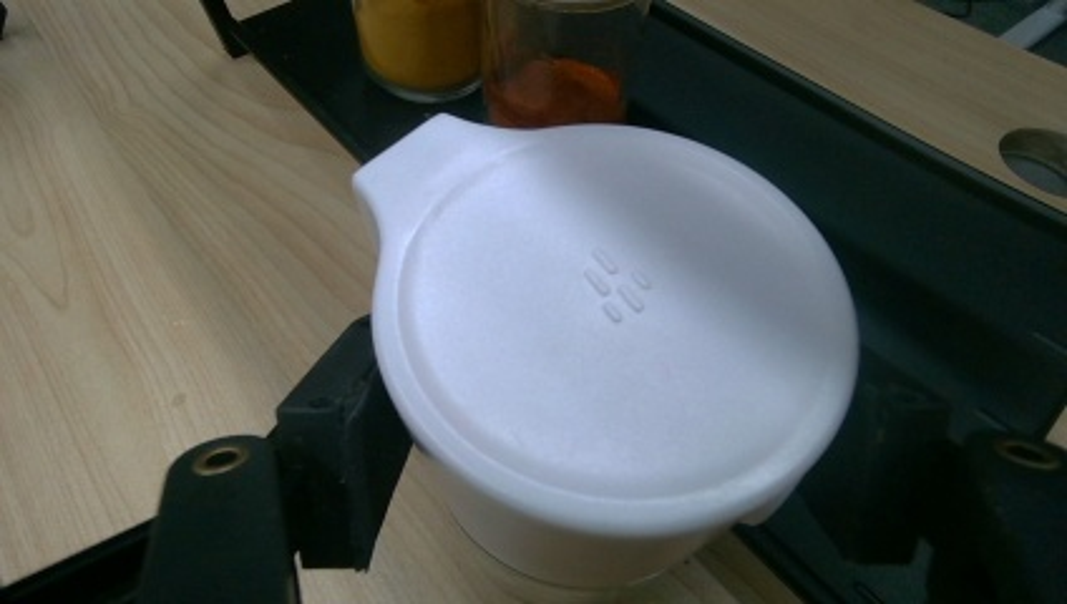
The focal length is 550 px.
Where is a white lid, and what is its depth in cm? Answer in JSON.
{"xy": [617, 323], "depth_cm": 5.3}
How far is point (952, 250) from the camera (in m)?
0.219
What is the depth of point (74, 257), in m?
0.228
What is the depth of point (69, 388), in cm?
19.7
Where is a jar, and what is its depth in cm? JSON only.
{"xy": [421, 36], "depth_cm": 23.0}
